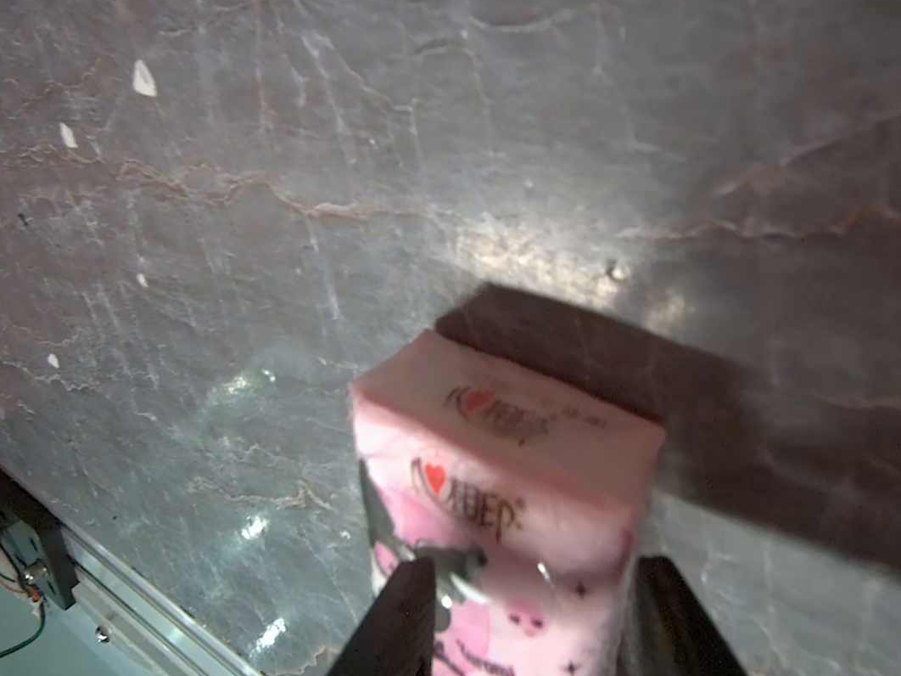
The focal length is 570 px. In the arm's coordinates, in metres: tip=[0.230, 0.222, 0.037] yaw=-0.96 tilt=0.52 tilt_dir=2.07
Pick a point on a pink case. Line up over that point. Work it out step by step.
Pink case: pixel (505, 468)
Going straight down, the gripper lands at: (529, 594)
Offset right in the image ≈ -0.006 m
Offset up in the image ≈ 0.020 m
Image right, in the arm's axes = (cos(yaw), sin(yaw)) = (cos(-0.96), sin(-0.96)) = (0.574, -0.819)
Image up, in the arm's axes = (-sin(yaw), cos(yaw)) = (0.819, 0.574)
Move = offset right × image right + offset up × image up = -0.006 × (0.574, -0.819) + 0.020 × (0.819, 0.574) = (0.013, 0.016) m
Target = tip + move = (0.230, 0.222) + (0.013, 0.016) = (0.243, 0.238) m
Length of the move = √(0.013² + 0.016²) = 0.021 m
Lined up before the move (within 0.02 m)? 0.021 ≥ 0.02, so no
